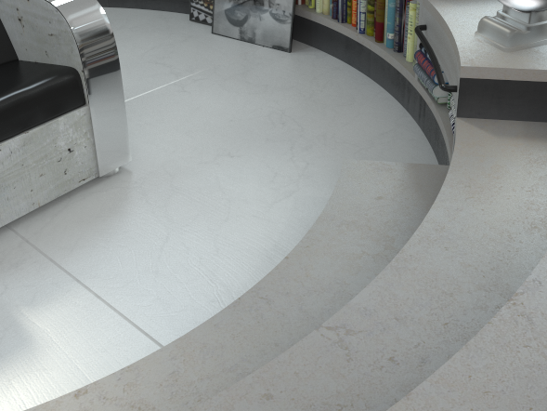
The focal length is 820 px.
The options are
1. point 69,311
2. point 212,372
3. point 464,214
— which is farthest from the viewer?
point 69,311

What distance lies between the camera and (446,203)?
2143 mm

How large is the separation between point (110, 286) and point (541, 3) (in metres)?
1.54

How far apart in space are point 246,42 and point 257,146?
3.51 feet

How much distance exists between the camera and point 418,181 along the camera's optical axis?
8.41ft

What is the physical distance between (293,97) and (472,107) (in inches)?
43.9

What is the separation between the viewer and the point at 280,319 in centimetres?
204

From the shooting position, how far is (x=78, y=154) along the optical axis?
2.79 meters

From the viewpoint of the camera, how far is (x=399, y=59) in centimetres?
338

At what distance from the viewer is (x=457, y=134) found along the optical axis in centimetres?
246

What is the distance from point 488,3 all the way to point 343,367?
69.1 inches

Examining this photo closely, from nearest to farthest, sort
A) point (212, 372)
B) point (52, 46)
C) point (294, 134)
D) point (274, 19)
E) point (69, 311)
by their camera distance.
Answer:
point (212, 372) → point (69, 311) → point (52, 46) → point (294, 134) → point (274, 19)

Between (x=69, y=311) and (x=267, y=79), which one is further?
(x=267, y=79)

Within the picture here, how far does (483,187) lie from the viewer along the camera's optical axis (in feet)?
7.23

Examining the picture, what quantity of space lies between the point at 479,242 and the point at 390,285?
0.93 ft

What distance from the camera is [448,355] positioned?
66.1 inches

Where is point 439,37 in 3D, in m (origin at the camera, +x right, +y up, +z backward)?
(0.59, 0.59, -2.87)

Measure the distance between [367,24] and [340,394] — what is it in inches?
90.8

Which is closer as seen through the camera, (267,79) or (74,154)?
(74,154)

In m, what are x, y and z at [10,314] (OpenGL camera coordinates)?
(-0.74, -0.31, -2.35)

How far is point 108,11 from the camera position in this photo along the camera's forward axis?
446 centimetres

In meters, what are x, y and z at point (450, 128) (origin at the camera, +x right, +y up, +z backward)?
(0.62, 0.27, -2.85)

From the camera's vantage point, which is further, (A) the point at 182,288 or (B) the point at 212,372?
(A) the point at 182,288
